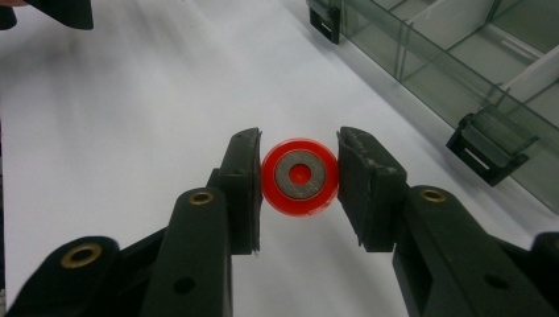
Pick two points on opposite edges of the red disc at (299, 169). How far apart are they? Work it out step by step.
Real size: about 2.5 cm
Edges: (299, 139), (299, 215)
Apparent size = 215 - 139 = 76 px
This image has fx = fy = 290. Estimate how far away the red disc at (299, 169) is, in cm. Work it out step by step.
Distance from the camera = focal length * real size / apparent size = 290 * 2.5 / 76 = 9.5 cm
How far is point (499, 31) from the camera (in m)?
0.16
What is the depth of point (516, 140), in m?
0.10
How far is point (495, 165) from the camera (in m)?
0.12
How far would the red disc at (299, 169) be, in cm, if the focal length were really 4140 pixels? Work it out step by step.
Distance from the camera = focal length * real size / apparent size = 4140 * 2.5 / 76 = 136.2 cm
